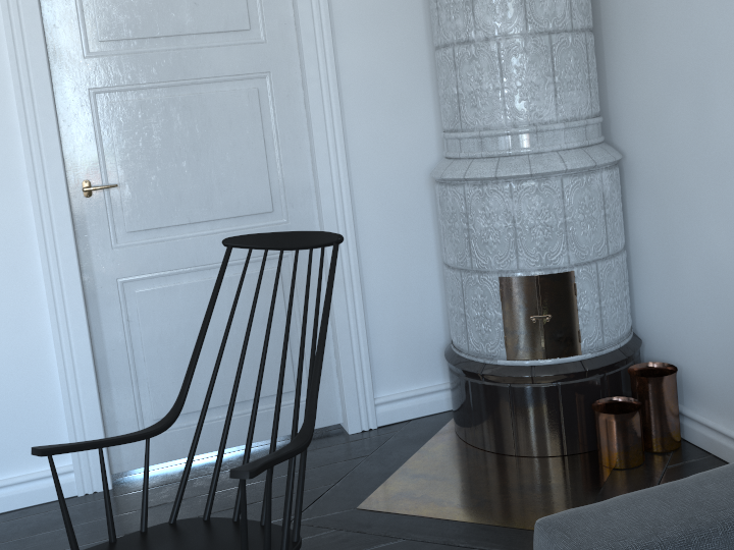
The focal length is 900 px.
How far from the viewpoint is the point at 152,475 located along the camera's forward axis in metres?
3.58

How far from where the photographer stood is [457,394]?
3.49 metres

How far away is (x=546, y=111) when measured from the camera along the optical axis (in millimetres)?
3097

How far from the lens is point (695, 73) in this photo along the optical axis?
9.31 ft

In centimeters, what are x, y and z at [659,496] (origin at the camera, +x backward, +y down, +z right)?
(-182, 44, 59)

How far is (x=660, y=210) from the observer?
125 inches

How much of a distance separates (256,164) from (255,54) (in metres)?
0.43

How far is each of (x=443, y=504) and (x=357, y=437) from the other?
2.48ft

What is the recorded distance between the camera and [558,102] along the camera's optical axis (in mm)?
3102

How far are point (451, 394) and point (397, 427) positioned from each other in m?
0.29

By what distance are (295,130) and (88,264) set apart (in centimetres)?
93

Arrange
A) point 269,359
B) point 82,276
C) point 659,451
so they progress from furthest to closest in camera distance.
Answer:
point 269,359 > point 82,276 > point 659,451

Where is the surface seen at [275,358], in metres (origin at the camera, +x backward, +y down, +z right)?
(-3.68, 0.33, -0.37)

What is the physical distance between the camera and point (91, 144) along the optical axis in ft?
11.0

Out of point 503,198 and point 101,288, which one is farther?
point 101,288

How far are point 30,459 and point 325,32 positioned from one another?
1941mm

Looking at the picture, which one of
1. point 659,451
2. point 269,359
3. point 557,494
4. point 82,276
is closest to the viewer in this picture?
point 557,494

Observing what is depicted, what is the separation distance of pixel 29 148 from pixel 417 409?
183 cm

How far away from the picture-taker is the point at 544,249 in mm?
3136

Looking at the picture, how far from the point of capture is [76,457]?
11.3 ft

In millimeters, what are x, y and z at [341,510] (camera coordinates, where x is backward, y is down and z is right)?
(-3065, 779, -83)

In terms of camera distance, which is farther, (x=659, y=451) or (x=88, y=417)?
(x=88, y=417)
